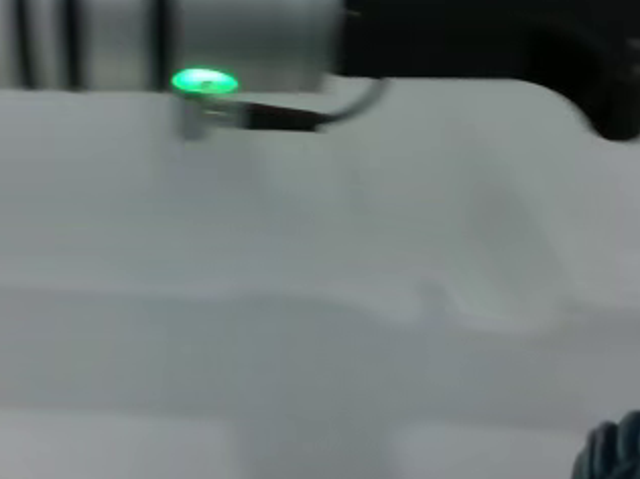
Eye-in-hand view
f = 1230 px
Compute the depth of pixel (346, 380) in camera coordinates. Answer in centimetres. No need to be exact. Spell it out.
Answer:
forty-one centimetres
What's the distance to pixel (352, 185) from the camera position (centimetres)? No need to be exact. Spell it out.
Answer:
fifty-one centimetres
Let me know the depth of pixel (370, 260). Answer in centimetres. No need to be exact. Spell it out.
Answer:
forty-seven centimetres
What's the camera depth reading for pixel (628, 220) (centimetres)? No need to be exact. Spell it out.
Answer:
fifty-three centimetres
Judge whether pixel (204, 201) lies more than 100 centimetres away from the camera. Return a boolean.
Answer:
false
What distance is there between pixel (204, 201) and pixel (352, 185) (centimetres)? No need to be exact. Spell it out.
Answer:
seven centimetres
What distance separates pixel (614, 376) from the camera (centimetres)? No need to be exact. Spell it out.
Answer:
forty-four centimetres
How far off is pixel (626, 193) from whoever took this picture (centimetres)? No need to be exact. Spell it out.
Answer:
fifty-five centimetres
